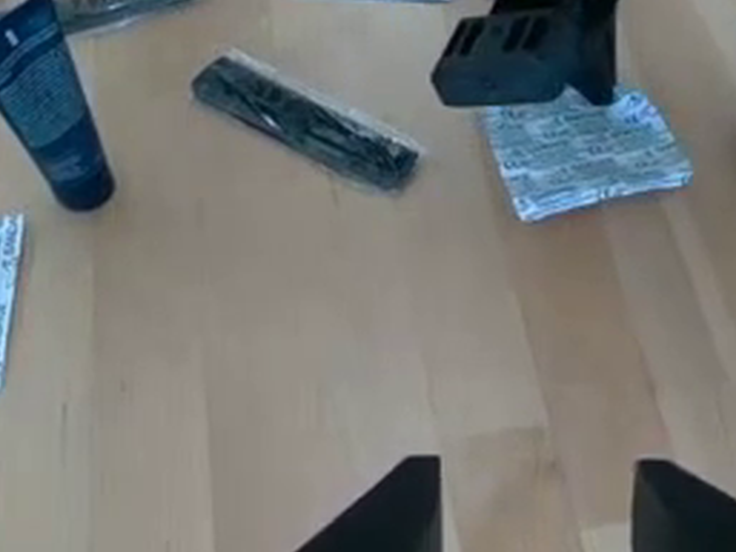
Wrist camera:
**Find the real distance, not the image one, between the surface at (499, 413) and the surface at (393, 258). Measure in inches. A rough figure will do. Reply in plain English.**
About 4 in, straight-line.

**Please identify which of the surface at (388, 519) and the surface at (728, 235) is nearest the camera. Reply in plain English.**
The surface at (388, 519) is closer.

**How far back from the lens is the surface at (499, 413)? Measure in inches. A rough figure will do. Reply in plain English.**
Approximately 15 in.

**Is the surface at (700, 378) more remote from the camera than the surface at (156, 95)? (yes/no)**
no

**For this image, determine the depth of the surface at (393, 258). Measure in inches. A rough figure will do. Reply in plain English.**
About 17 in.

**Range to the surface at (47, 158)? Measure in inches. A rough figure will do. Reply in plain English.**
It's 17 in away.

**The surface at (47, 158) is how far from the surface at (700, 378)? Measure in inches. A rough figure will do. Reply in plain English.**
It's about 12 in.

